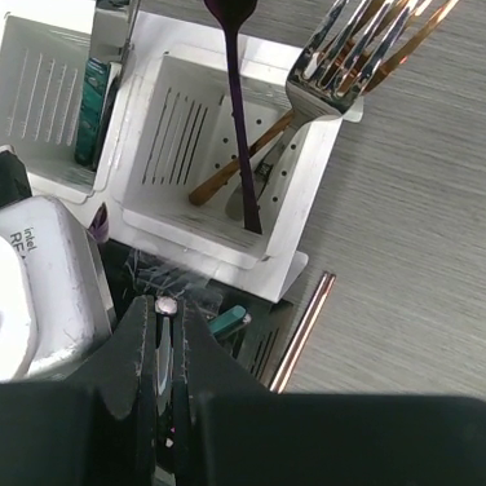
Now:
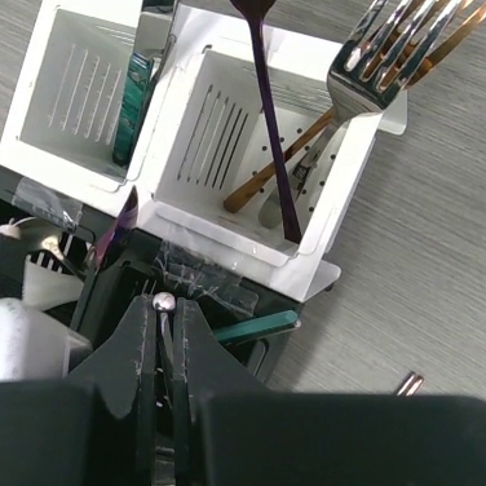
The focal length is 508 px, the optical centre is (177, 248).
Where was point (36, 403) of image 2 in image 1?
on the gripper
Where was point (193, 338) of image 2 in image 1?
on the gripper
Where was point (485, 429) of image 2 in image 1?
on the gripper
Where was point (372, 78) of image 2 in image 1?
moved
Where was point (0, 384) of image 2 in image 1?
on the gripper
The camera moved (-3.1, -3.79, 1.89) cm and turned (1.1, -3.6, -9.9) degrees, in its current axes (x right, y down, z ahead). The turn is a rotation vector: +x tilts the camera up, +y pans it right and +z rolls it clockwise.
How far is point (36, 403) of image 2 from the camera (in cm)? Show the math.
Same point in image 1: it moves with the camera, so can't triangulate
Depth ~ 3.8 cm
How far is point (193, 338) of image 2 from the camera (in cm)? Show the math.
Same point in image 1: it moves with the camera, so can't triangulate
Depth ~ 11.1 cm
